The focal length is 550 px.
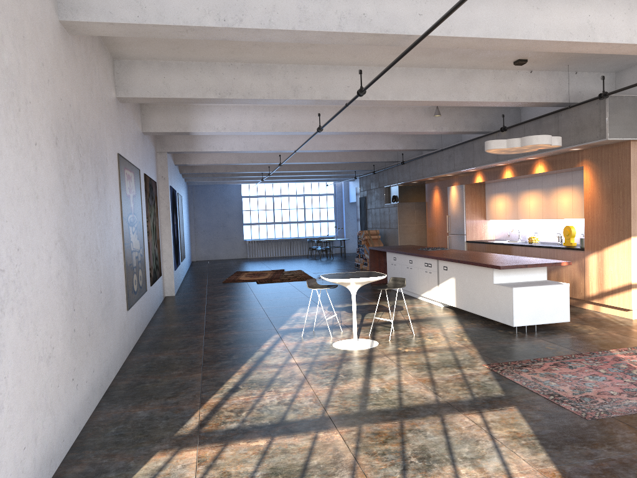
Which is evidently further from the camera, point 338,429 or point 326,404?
point 326,404

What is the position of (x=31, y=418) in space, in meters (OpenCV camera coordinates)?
(-1.95, 1.05, 3.46)

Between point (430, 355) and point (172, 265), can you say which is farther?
point (172, 265)

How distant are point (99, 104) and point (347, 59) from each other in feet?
11.2

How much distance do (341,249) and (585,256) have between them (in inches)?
660

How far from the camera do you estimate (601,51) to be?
6171 millimetres

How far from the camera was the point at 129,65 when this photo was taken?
7463 millimetres

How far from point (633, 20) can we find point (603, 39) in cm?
43

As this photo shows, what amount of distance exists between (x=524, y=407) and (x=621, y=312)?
4.79 metres

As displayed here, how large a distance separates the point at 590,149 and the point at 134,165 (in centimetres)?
743

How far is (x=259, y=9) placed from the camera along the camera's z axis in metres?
5.01

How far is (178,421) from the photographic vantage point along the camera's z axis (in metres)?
4.80

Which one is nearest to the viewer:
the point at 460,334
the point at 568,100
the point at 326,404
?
the point at 326,404

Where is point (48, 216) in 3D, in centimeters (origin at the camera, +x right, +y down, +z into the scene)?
(-216, -25, 406)

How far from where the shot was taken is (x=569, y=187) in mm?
10534

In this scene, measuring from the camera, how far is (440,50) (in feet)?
24.8

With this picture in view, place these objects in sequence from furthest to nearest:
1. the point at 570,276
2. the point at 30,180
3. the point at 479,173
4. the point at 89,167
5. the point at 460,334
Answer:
the point at 479,173
the point at 570,276
the point at 460,334
the point at 89,167
the point at 30,180

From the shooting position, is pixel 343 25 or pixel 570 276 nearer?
pixel 343 25

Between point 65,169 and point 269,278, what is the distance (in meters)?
11.9

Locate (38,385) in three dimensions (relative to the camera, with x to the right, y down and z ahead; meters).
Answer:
(-2.00, 0.89, 3.64)

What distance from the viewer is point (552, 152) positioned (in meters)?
9.59

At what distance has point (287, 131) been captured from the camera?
10897mm

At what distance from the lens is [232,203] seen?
26.4m
